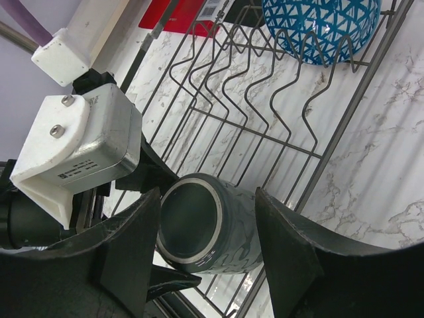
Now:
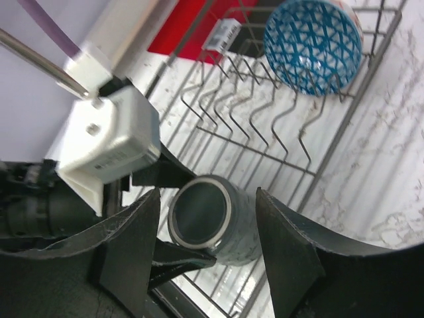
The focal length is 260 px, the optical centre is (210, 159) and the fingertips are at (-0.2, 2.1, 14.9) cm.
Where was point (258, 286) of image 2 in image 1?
[257, 283]
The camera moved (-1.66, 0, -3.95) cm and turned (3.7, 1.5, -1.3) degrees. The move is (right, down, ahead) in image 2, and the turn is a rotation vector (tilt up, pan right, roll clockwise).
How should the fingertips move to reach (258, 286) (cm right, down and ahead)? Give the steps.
Same point in image 1: (257, 283)
Lens distortion: small
Without the rotation = (257, 283) rotated by (-3.7, -1.5, 1.3) degrees = (248, 305)
Disparity in y = 305 - 286 = 19 px
Pixels from centre = 305 - 159 = 146 px
Depth = (focal length × move down - pixels from centre × move ahead) / disparity = (260 × 0 - 146 × (-3.95)) / 19 = (0 - (-576.7)) / 19 = 576.7 / 19 = 30.4 cm
Right of the camera ≈ 5.6 cm
Down from the camera ≈ 15.0 cm
Offset = (right, down, depth) - fingertips = (5.6, 15.0, 30.4) - (-0.2, 2.1, 14.9) = (5.8, 12.9, 15.5) cm
Would the fingertips close on that exact spot? no
